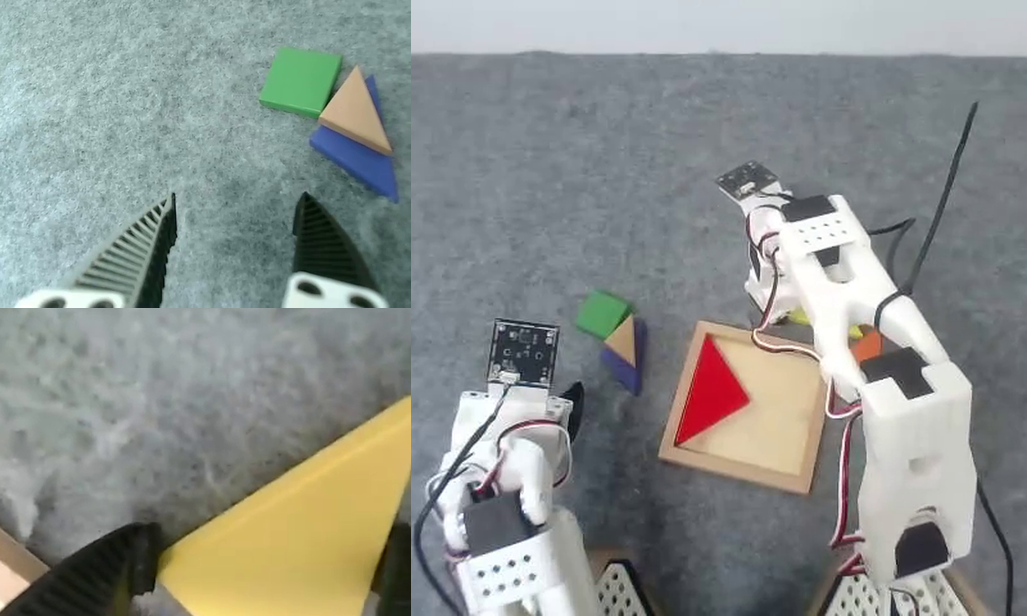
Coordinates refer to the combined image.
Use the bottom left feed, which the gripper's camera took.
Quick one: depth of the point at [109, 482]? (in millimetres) Estimated at 116 millimetres.
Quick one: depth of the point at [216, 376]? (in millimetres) Estimated at 104 millimetres.
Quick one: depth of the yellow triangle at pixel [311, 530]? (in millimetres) Estimated at 111 millimetres.
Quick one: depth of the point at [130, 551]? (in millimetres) Estimated at 109 millimetres.
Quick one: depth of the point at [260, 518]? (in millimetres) Estimated at 110 millimetres.
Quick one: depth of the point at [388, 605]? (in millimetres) Estimated at 94 millimetres.
